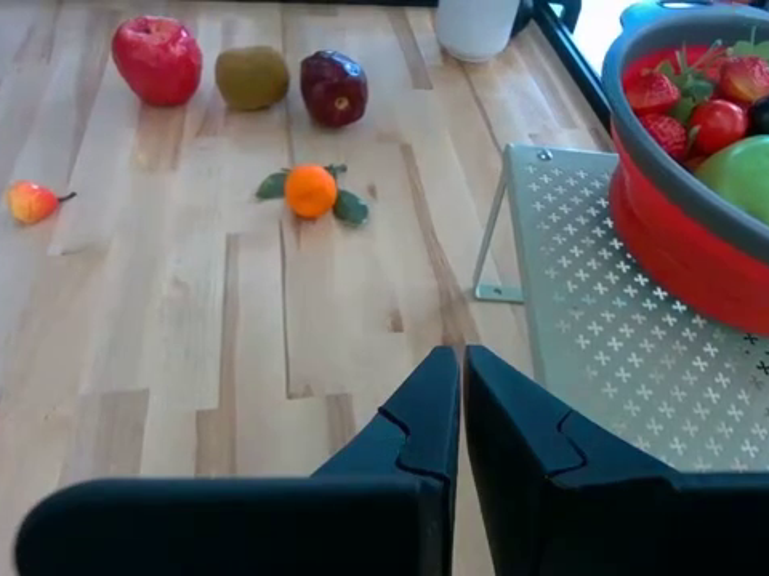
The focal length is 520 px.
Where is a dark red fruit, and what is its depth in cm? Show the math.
Pixel: (334, 80)
Edges: (334, 52), (334, 127)
Size in the image = 127 − 52 = 75 px
True size ≈ 7.0 cm
Distance = focal length × true size ÷ size in the image = 520 × 7.0 ÷ 75 = 48.5 cm
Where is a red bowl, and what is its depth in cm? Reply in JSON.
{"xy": [750, 277], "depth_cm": 19.8}
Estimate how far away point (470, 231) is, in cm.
46.0
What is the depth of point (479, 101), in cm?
58.5
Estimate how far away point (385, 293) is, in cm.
40.7
